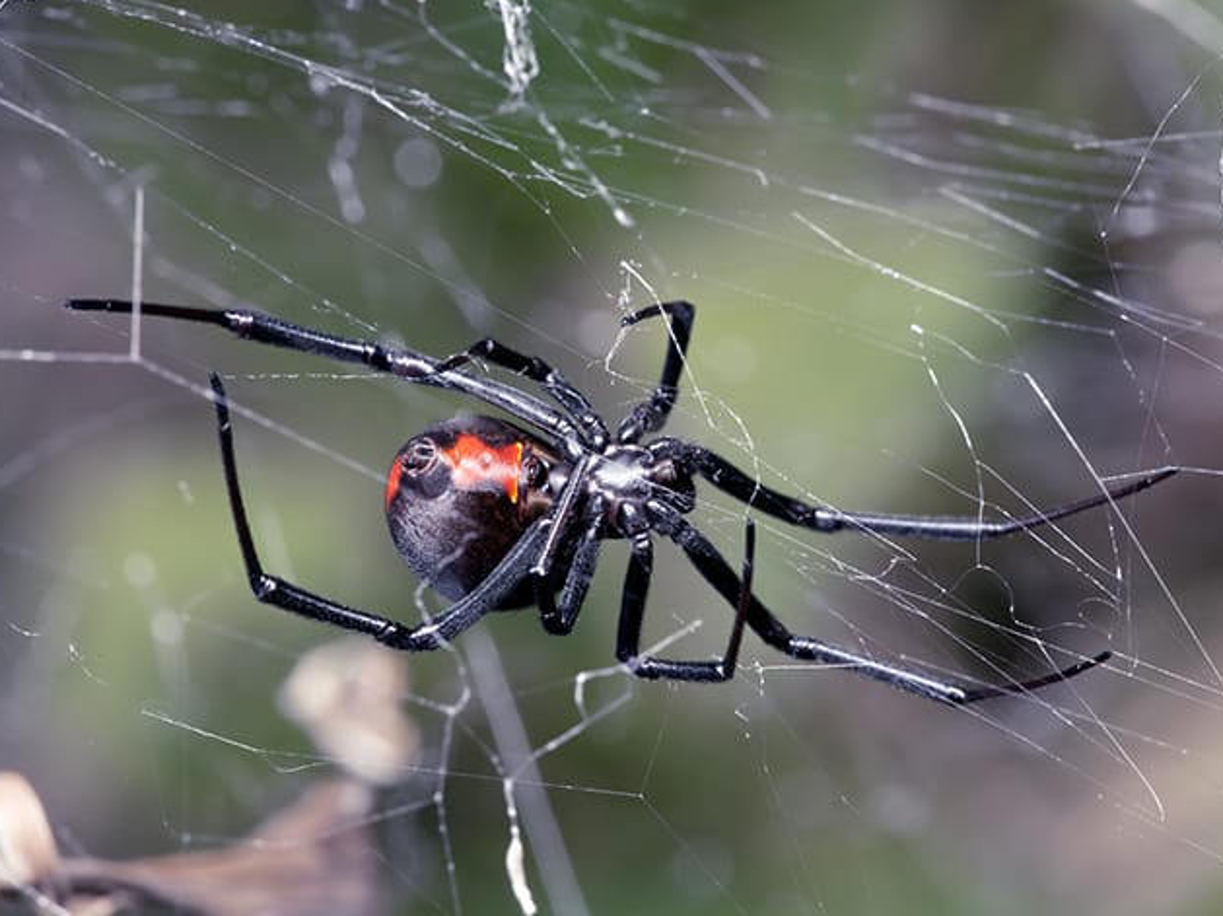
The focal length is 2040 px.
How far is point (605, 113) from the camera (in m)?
0.092
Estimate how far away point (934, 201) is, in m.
0.093
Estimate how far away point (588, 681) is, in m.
0.086
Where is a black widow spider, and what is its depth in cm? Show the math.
Position in the image: (572, 502)
Edges: (74, 308), (1109, 658)
Size in the image = sqrt((1109 - 74)^2 + (658 - 308)^2) = 1093 px
Real size ≈ 3.9 cm
Distance from the camera = focal length * real size / size in the image = 2040 * 3.9 / 1093 = 7.3 cm
